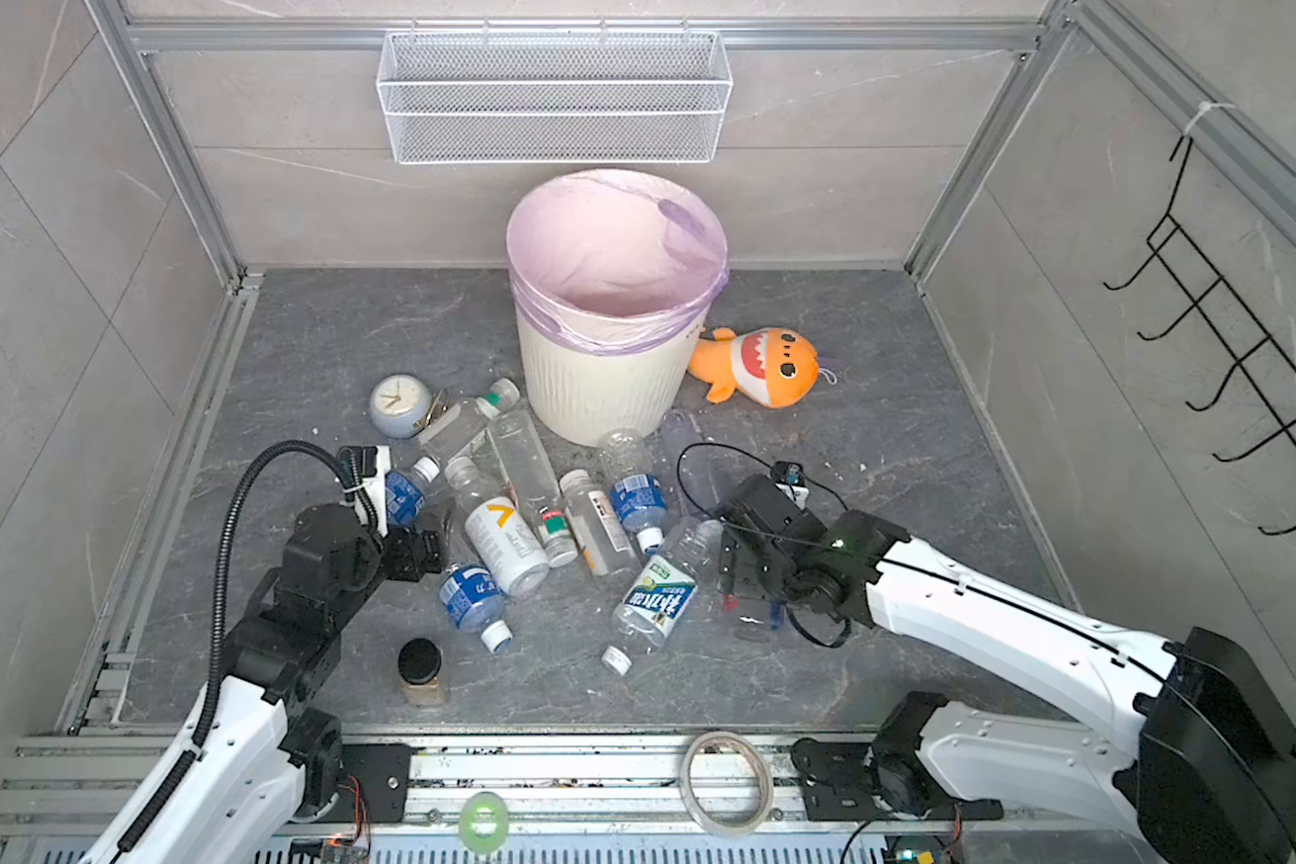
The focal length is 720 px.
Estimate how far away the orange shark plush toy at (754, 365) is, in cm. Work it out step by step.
Real size ≈ 10.7 cm
Edge pixels: (752, 403), (756, 327)
Size in the image = √((756 − 752)² + (403 − 327)²) = 76 px
Distance from the camera = focal length × real size ÷ size in the image = 720 × 10.7 ÷ 76 = 101.4 cm
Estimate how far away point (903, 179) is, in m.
1.126
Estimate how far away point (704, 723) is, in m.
0.796
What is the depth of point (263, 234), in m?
1.211
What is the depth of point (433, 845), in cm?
72.1
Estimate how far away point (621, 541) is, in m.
0.880
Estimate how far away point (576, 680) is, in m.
0.822
